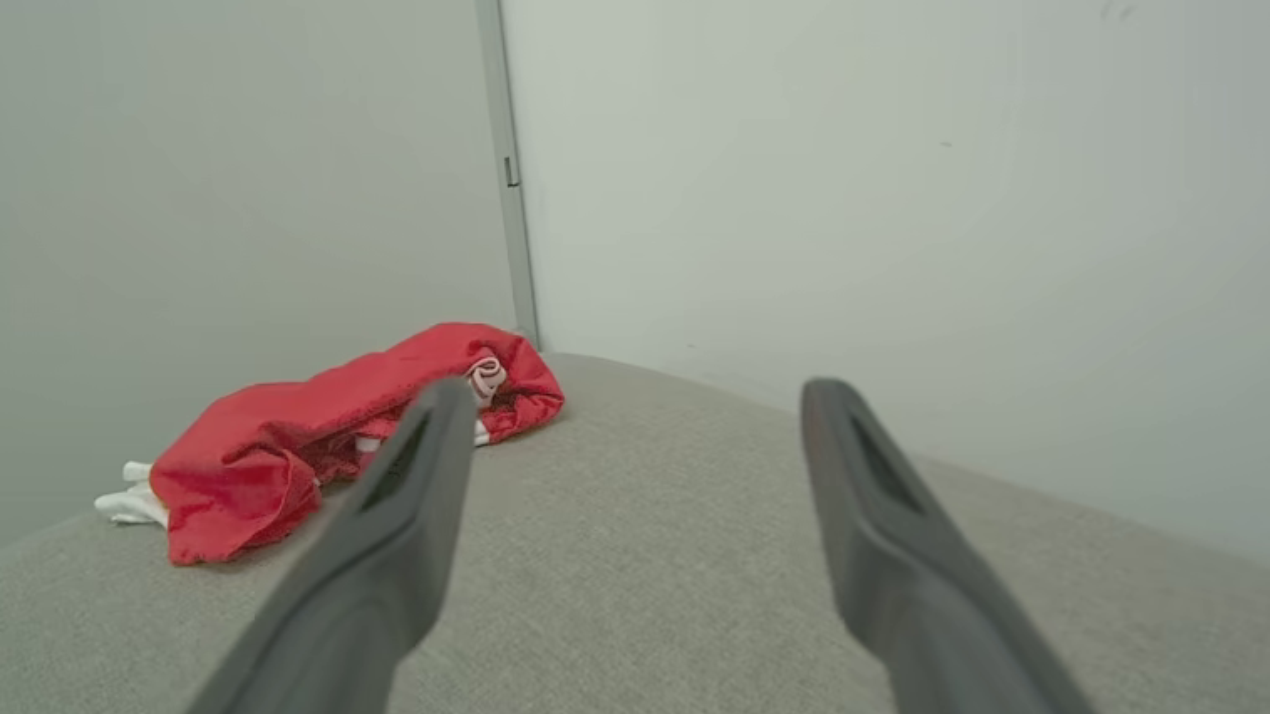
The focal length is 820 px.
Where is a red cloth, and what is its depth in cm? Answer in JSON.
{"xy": [268, 446], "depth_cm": 42.9}
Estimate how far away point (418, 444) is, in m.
0.10
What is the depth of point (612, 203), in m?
0.90
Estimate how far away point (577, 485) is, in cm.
45.5
